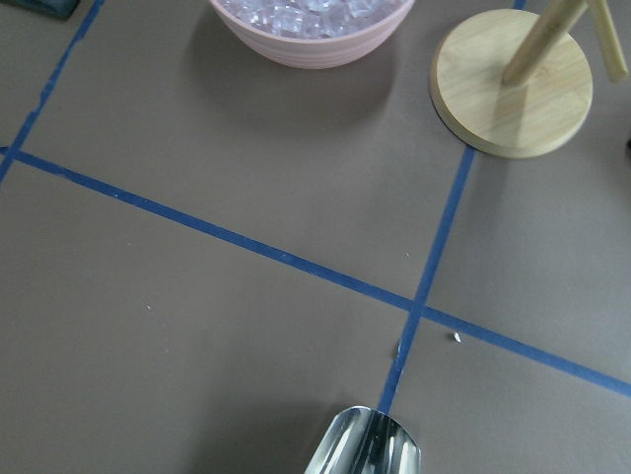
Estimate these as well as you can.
i need the depth for pixel (562, 282)
A rough figure will do.
about 390 millimeters

What distance is pixel (566, 73) from the camera at? A rough figure will do.
about 421 millimeters

Estimate the camera's range to pixel (348, 356). A rough figure will do.
about 379 millimeters

Compare the depth of pixel (263, 116) and pixel (380, 410); which is closer to the camera?
pixel (380, 410)

Please tell me the depth of pixel (578, 231) as seen from the camera. A rough figure will do.
about 400 millimeters

Depth to pixel (29, 353), please. A rough figure will do.
about 384 millimeters

Please determine how far apart pixel (578, 231) and pixel (380, 410) are. A rough figure will do.
about 232 millimeters

